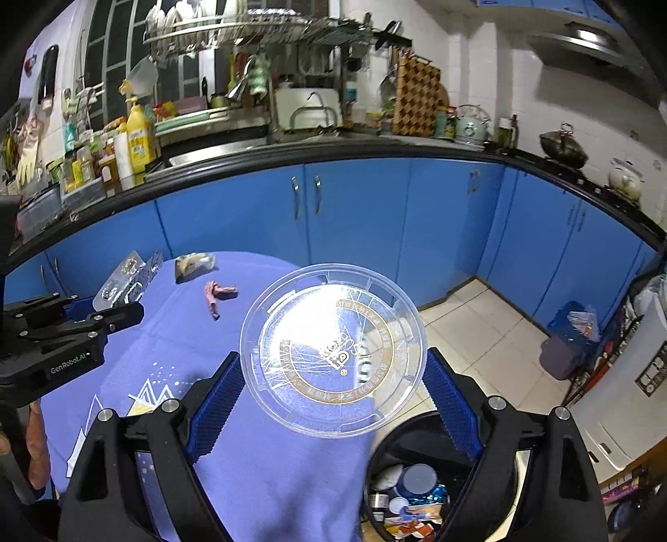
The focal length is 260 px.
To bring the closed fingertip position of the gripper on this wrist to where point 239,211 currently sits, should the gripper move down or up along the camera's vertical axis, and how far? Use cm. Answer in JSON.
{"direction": "up", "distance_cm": 20.9}

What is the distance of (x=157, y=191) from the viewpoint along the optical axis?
44.5cm

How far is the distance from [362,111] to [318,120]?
0.791 ft

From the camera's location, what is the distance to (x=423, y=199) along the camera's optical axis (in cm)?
84.0

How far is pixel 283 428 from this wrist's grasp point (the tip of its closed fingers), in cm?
16.3

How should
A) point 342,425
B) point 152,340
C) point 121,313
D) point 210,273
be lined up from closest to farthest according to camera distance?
1. point 342,425
2. point 121,313
3. point 152,340
4. point 210,273

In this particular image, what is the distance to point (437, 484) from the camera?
13.95 inches

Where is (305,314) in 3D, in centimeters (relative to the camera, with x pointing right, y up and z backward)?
(-1.4, -1.6, -12.5)

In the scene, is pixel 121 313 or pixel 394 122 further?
pixel 394 122

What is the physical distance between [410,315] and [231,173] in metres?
0.544

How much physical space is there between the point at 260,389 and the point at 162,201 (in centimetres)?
55.3

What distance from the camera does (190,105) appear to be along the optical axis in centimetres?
69.1

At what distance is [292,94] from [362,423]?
1128mm

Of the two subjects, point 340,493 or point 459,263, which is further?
point 459,263

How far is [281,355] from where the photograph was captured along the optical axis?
114mm

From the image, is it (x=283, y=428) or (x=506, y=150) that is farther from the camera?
(x=506, y=150)

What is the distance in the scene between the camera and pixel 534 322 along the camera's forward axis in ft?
3.602

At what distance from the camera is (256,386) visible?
0.104 m

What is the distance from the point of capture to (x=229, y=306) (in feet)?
1.266

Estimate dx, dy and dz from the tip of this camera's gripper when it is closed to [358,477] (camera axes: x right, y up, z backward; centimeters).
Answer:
(2.3, -14.8, -6.1)

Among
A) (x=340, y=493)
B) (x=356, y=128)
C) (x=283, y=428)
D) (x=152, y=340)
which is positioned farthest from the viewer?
(x=356, y=128)

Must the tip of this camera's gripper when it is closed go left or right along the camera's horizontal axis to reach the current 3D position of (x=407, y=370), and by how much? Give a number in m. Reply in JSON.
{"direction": "right", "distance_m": 0.033}

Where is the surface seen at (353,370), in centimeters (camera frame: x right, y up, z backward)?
(0.9, -4.0, -11.1)

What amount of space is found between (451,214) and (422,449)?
2.897 ft

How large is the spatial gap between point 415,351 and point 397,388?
0.020m

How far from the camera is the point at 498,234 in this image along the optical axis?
1.177m

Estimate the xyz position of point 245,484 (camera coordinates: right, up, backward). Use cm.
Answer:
(-8.4, -19.1, -17.6)
